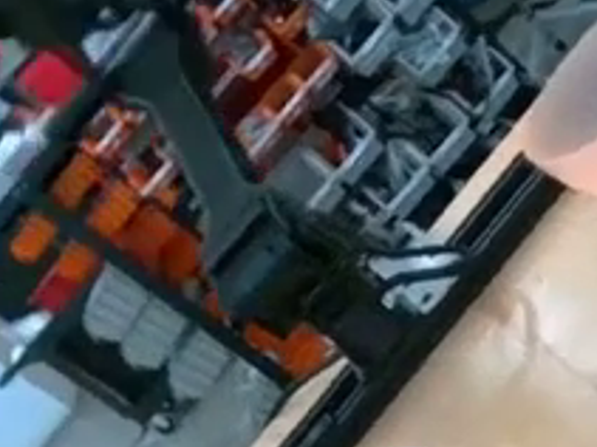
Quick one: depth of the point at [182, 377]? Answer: 288.0 cm
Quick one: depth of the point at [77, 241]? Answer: 266.5 cm
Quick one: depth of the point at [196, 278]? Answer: 271.0 cm
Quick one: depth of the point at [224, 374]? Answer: 286.3 cm
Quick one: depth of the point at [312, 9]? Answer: 223.3 cm
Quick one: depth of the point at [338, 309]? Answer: 63.5 cm
